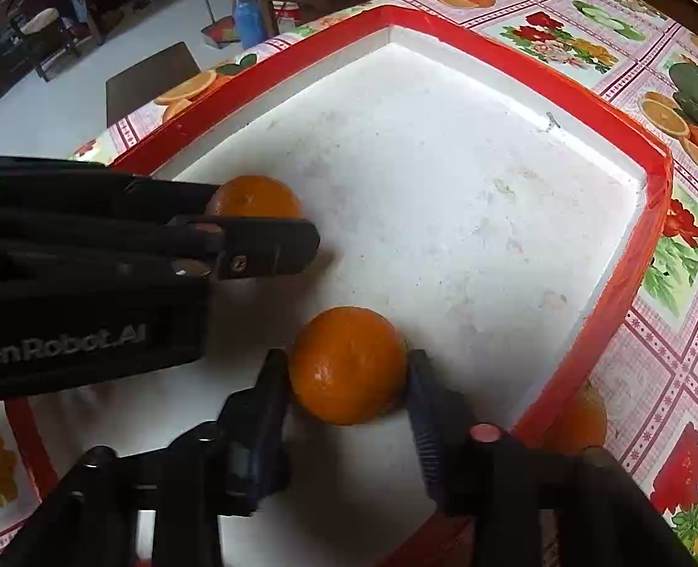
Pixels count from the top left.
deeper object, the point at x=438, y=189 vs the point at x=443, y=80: point at x=443, y=80
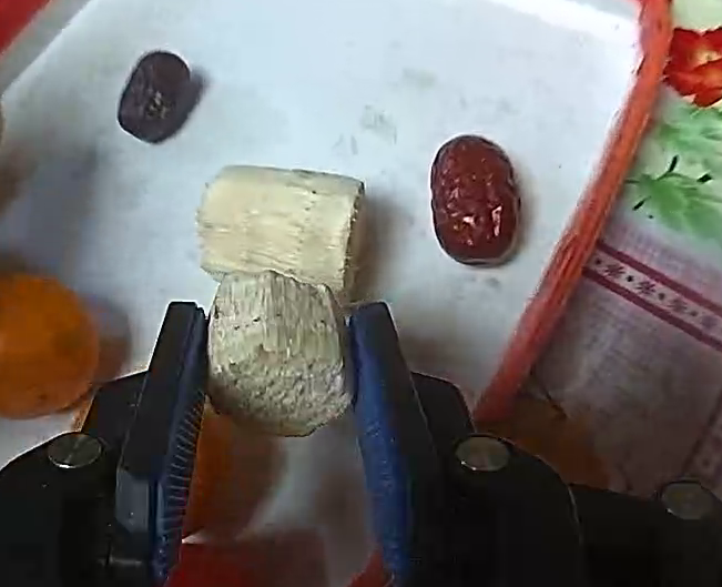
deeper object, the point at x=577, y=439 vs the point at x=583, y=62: point at x=583, y=62
